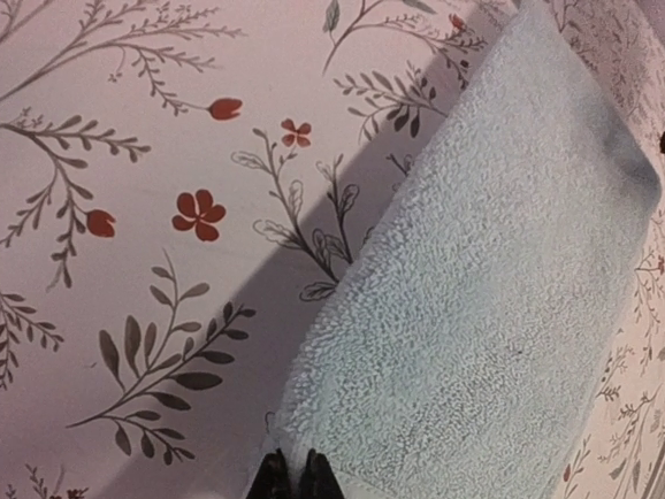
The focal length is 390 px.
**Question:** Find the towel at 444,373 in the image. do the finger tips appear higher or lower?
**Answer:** lower

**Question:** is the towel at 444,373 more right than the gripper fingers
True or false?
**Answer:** true

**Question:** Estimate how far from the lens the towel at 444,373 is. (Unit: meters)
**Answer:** ~0.128m

